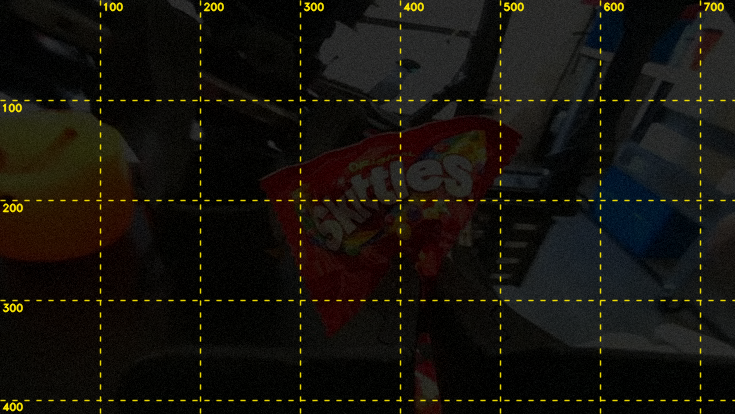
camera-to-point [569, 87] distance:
10.1 feet
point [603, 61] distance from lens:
7.3 feet
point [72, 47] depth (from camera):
0.5 feet
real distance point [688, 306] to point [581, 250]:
1.7 feet
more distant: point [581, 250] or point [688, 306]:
point [581, 250]
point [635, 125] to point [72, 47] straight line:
10.0 feet
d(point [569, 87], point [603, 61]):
3.0 feet
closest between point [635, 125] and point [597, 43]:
point [597, 43]
